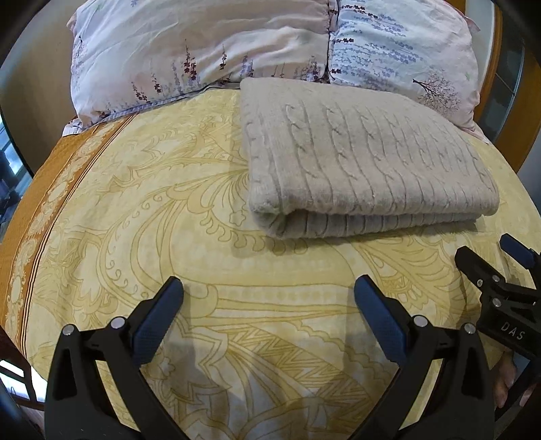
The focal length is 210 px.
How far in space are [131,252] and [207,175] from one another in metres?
0.089

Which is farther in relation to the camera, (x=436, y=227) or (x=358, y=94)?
(x=358, y=94)

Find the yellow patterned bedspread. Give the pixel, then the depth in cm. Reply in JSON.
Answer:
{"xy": [152, 202], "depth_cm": 15.1}

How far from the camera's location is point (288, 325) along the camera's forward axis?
3.95 inches

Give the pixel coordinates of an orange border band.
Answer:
(34, 209)

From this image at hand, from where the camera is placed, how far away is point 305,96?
136 mm

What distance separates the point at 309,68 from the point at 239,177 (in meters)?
0.265

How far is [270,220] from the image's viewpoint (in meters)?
0.105

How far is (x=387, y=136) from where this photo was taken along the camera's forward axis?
129 mm

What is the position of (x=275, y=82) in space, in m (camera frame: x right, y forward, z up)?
(0.006, 0.169, 0.135)

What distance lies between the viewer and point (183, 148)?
19.4 centimetres

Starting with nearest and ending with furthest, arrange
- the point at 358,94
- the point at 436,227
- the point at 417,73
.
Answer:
1. the point at 436,227
2. the point at 358,94
3. the point at 417,73

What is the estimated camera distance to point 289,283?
0.375 ft

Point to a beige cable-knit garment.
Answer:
(365, 159)

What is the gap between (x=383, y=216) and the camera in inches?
4.75

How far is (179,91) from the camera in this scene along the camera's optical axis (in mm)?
281

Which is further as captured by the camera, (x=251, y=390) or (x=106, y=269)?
(x=106, y=269)

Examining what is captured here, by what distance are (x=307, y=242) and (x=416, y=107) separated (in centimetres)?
21.9

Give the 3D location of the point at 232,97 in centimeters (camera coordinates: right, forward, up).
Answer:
(-5.5, 26.9, 18.5)

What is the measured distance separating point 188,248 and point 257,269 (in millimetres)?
47
